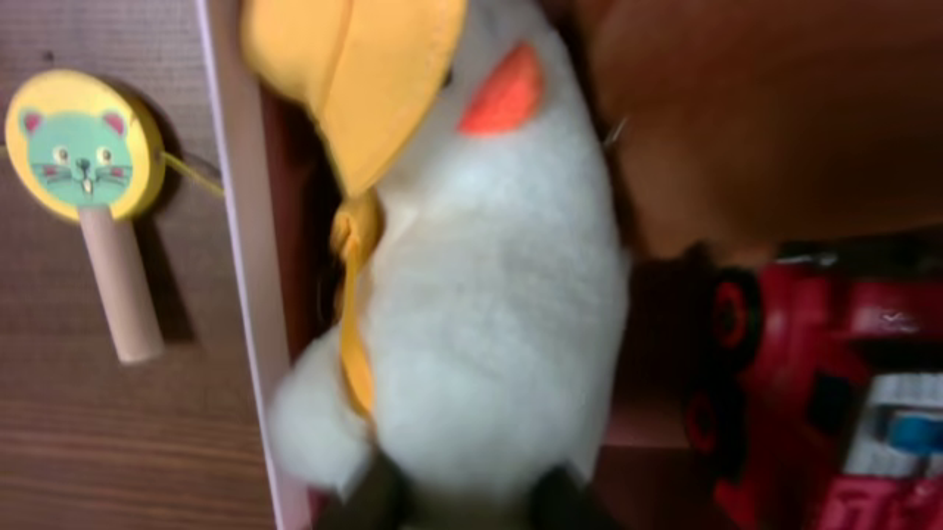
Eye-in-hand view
<question>After the plush near 495,395 and the yellow cat-face rattle near 83,134 trade places, the plush near 495,395 ends up on which side of where it started in the image, left or right?</question>
<answer>left</answer>
<question>Should a stitched panorama frame go on the right or left edge to reveal more space on the side of the gripper opposite the yellow cat-face rattle near 83,134?</question>
<answer>right</answer>
<question>If the two objects were slid sideways until they lined up along the camera's line of sight, which would be blocked from view, the yellow cat-face rattle near 83,134 or the plush near 495,395?</question>
<answer>the yellow cat-face rattle</answer>
